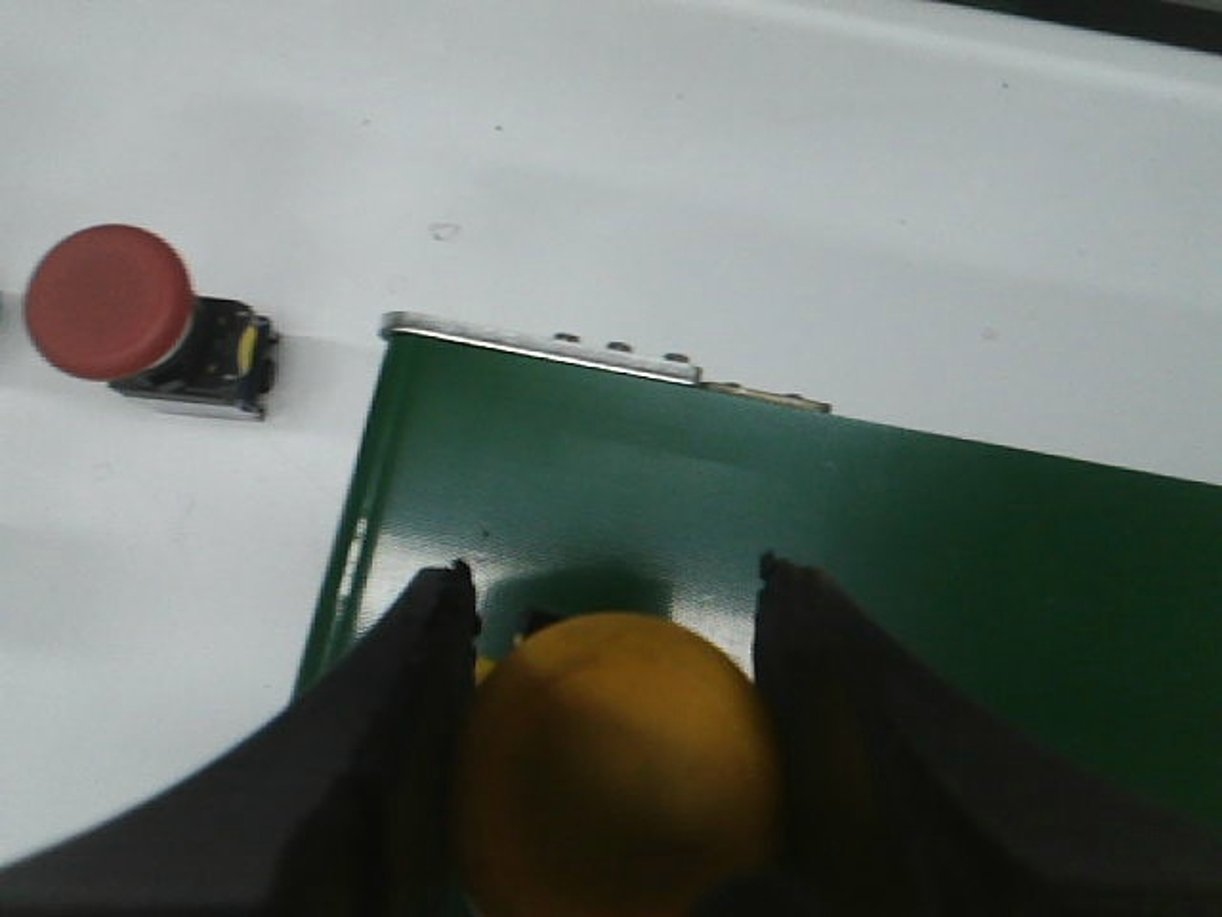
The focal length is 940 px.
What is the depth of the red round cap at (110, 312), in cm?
22.9
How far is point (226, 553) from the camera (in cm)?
28.7
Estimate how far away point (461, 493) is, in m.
0.224
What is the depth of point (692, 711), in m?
0.102
